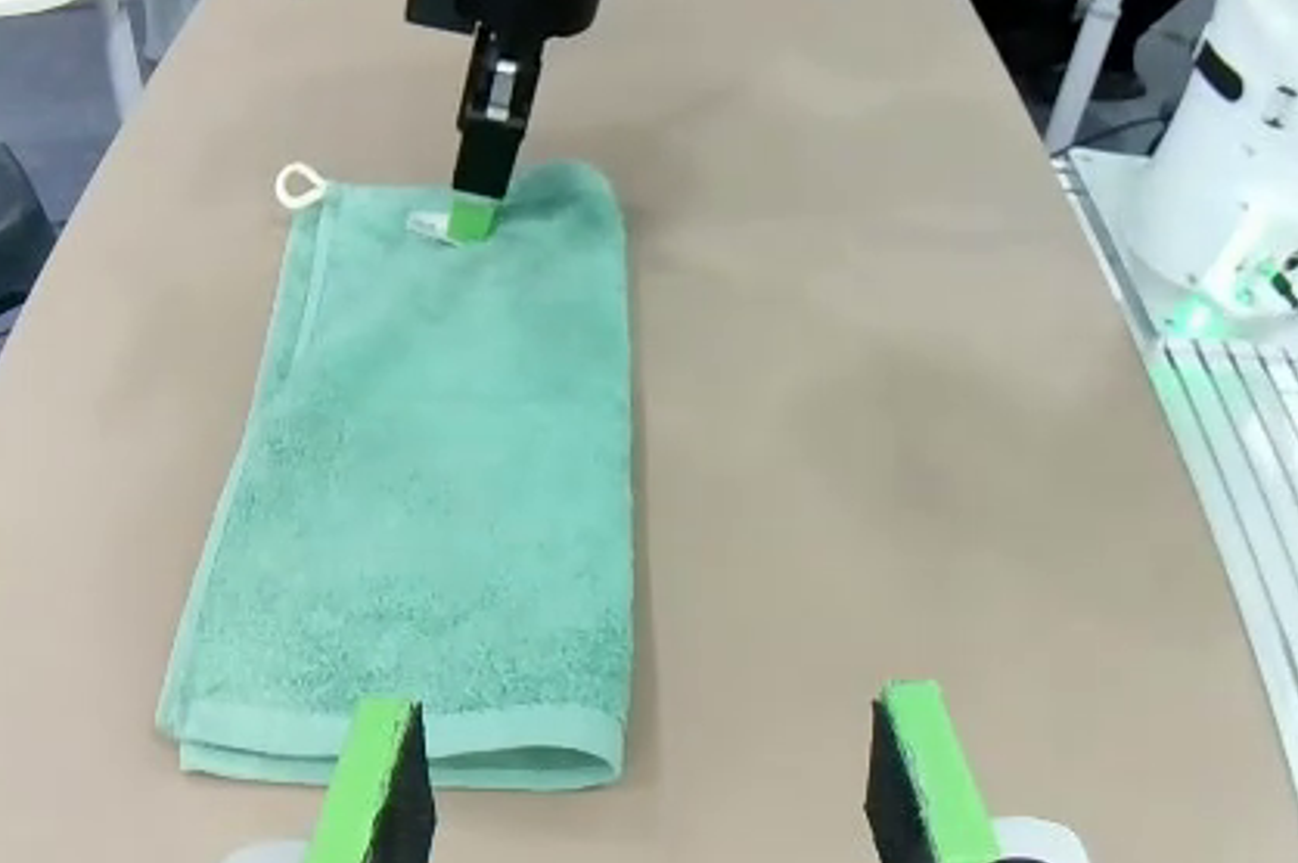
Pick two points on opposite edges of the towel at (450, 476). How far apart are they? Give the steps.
Actual span ≈ 17.4 cm
Edge pixels: (231, 476), (628, 476)
Span in the image = 628 - 231 = 397 px
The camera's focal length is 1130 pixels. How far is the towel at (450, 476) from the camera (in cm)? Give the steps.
Distance = focal length · actual span / span in the image = 1130 · 17.4 / 397 = 49.5 cm
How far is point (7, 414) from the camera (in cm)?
48.7
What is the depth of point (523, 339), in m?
0.540
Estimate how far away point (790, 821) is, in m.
0.391
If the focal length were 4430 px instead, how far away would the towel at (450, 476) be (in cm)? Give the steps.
Distance = focal length · actual span / span in the image = 4430 · 17.4 / 397 = 194.2 cm
